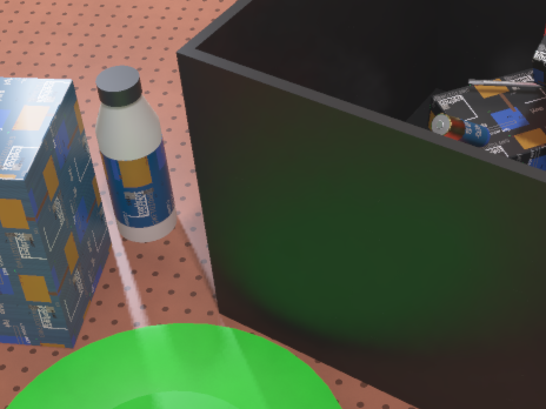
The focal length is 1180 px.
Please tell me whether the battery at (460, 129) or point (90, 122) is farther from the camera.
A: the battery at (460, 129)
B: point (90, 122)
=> B
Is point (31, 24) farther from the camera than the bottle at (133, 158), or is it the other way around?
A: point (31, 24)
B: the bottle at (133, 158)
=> A
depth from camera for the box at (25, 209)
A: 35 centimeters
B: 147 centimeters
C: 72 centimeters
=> C
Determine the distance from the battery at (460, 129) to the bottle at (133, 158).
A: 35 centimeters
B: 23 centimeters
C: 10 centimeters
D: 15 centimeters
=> B
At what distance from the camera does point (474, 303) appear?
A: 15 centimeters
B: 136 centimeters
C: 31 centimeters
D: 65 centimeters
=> D
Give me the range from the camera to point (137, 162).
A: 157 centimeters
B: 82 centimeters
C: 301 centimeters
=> B
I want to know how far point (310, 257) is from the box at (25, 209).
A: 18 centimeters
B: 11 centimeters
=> A
